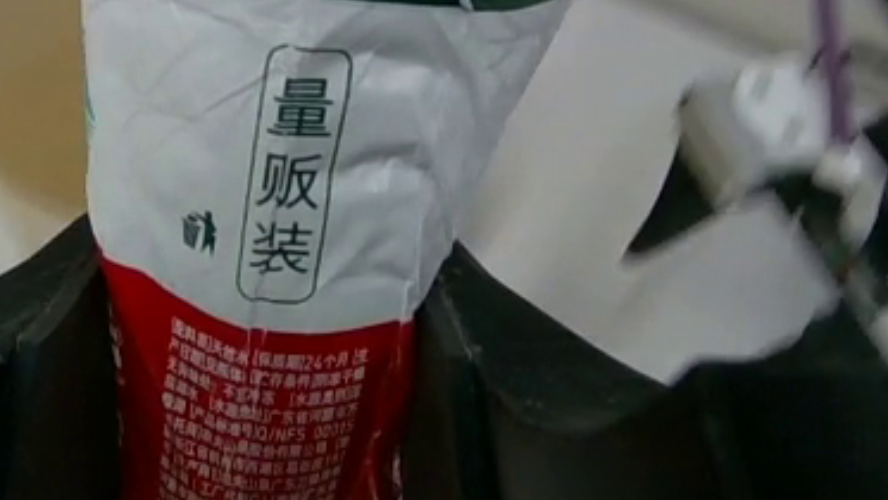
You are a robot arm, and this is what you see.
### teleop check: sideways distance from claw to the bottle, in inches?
0.5 inches to the right

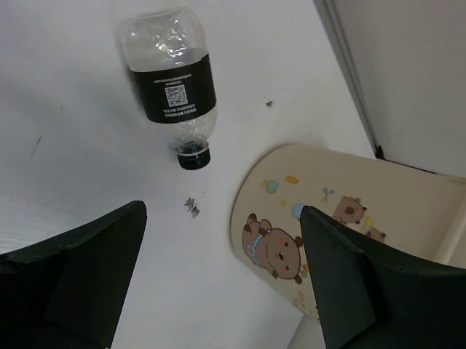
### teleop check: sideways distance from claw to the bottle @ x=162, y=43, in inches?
1.8 inches to the left

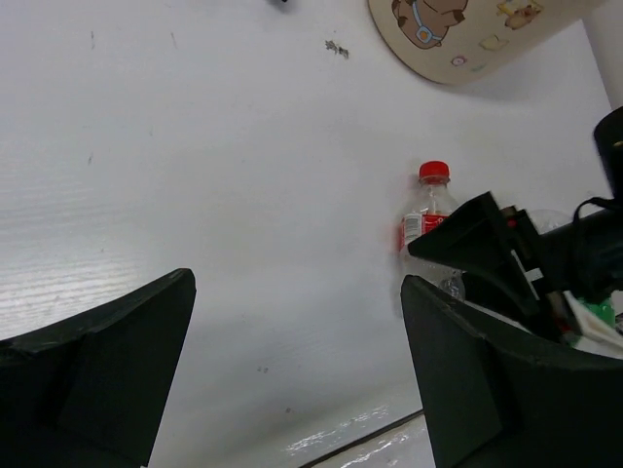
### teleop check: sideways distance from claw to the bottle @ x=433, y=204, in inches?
4.8 inches to the right

